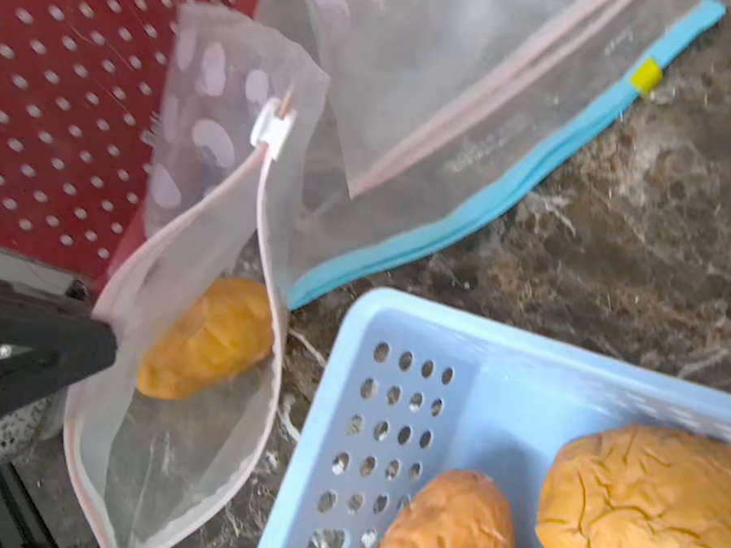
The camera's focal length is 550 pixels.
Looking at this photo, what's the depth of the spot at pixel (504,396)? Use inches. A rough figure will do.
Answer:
10 inches
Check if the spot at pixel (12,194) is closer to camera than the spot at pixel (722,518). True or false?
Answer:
false
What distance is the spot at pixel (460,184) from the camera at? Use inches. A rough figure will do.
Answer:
13 inches
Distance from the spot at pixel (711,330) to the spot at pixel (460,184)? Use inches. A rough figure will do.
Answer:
6 inches
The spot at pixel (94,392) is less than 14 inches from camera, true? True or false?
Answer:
true
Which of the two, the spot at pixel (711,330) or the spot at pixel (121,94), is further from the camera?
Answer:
the spot at pixel (121,94)
